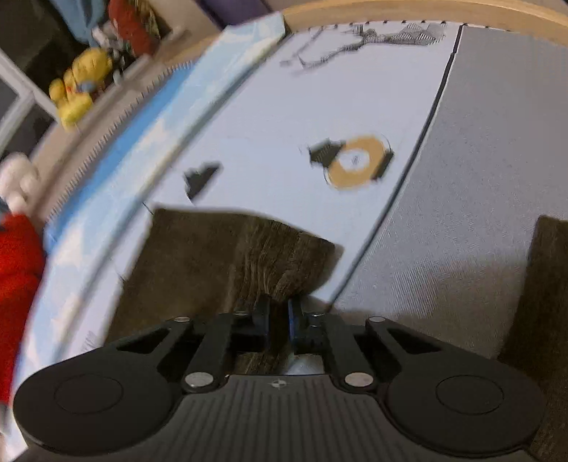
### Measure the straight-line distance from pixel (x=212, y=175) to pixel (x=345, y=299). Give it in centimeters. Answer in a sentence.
The distance from pixel (x=212, y=175) to pixel (x=345, y=299) is 22.4 cm.

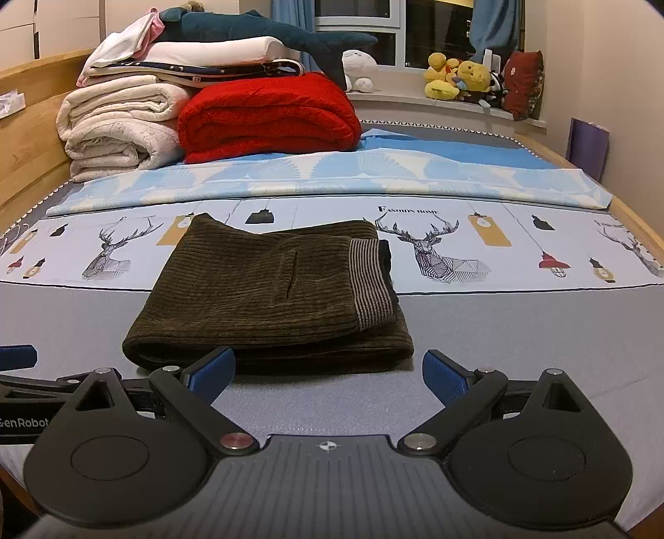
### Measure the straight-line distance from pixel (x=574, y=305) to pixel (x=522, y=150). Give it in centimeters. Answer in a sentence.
The distance from pixel (x=574, y=305) to pixel (x=522, y=150) is 101.7 cm.

